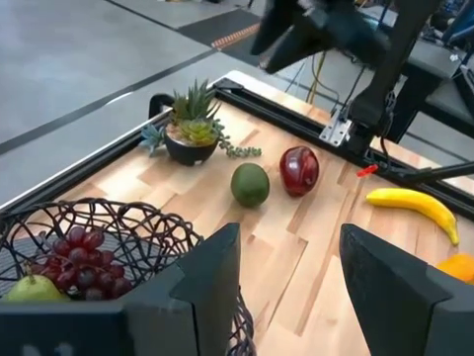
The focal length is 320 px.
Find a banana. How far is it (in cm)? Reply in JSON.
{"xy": [385, 197], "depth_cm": 64.4}
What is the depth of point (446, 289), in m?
0.063
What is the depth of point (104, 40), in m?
2.658
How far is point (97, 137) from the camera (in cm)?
180.1
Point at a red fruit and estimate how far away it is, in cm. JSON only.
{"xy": [78, 255], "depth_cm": 33.0}
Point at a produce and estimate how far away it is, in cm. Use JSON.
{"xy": [297, 162], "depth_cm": 58.3}
